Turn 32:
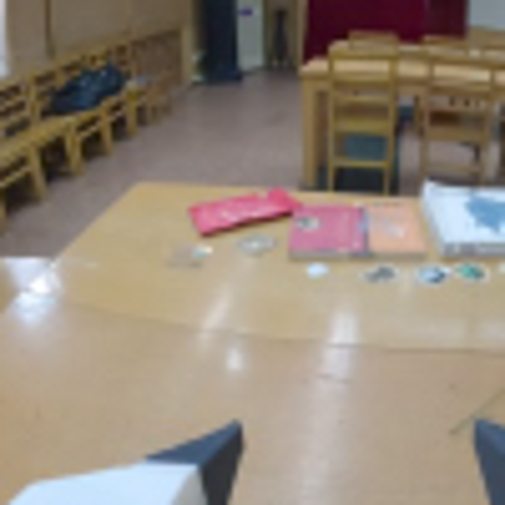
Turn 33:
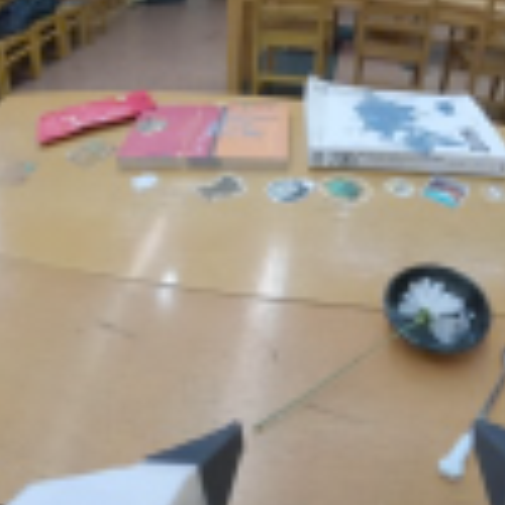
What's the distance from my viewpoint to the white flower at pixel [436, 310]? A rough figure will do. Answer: 0.3 m
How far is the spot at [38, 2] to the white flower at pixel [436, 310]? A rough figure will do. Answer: 3.7 m
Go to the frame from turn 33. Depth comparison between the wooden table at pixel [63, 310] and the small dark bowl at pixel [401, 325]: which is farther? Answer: the wooden table
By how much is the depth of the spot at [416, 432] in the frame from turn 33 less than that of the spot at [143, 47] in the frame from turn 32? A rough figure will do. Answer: 4.2 m
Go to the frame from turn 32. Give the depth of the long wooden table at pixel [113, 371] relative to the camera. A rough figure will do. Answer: 0.6 m
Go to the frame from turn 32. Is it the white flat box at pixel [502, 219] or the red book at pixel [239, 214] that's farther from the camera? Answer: the red book
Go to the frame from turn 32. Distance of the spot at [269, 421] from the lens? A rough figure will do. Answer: 0.5 m
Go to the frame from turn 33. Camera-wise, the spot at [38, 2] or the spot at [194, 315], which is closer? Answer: the spot at [194, 315]
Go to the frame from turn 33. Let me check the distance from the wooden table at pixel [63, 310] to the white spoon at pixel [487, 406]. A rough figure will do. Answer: 0.4 m
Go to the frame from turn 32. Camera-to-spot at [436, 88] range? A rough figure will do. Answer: 2.0 m
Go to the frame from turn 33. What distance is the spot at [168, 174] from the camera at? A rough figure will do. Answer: 0.6 m
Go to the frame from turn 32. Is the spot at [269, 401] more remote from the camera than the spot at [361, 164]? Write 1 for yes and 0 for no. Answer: 0
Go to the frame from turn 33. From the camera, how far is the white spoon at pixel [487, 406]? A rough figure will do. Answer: 0.3 m
